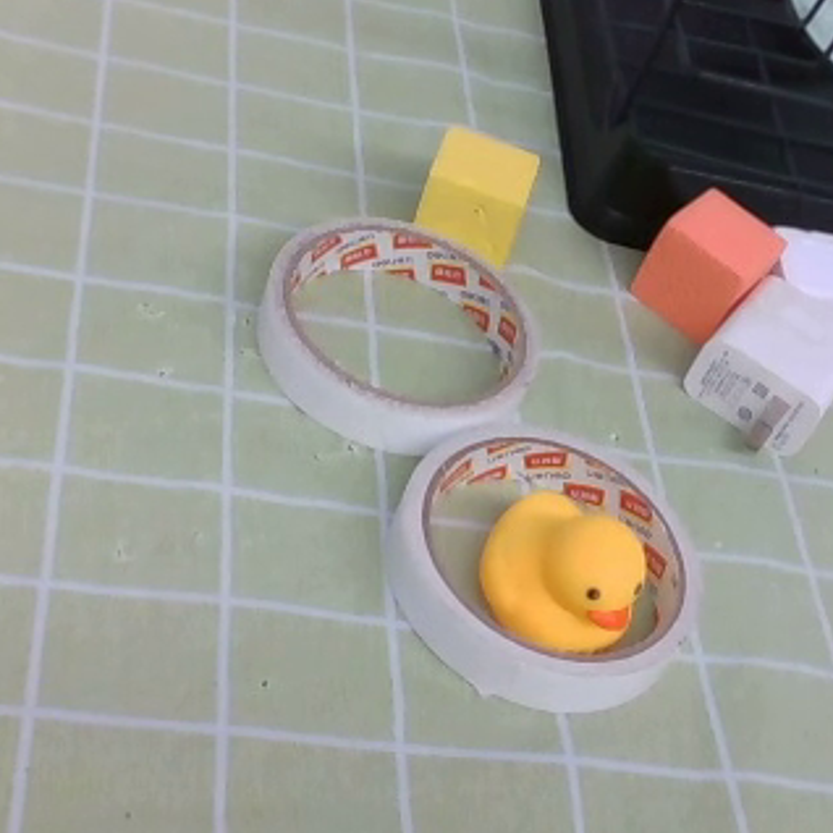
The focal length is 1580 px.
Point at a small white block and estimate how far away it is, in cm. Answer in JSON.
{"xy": [776, 365], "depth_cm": 54.1}
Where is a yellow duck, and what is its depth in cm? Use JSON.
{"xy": [561, 569], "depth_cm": 44.5}
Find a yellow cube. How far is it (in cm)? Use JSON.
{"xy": [472, 203], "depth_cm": 54.4}
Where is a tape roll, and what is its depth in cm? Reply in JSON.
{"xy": [457, 627], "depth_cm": 44.1}
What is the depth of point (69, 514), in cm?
44.1
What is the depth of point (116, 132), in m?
0.561
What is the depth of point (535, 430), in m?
0.499
